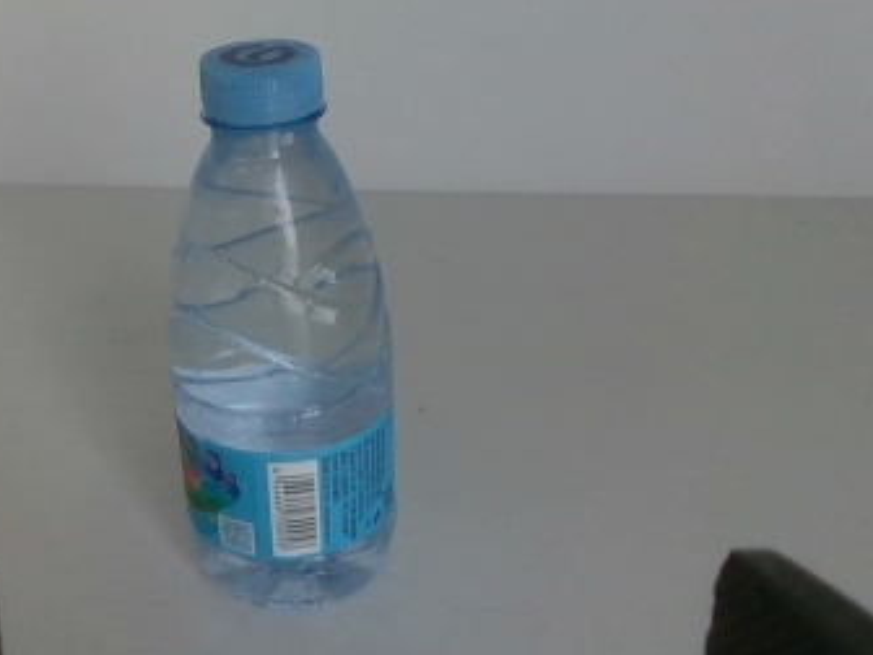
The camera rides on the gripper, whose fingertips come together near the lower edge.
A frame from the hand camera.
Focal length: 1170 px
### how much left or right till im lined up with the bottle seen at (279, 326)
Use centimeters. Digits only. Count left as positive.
+1.0

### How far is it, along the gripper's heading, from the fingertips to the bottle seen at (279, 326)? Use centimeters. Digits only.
19.4

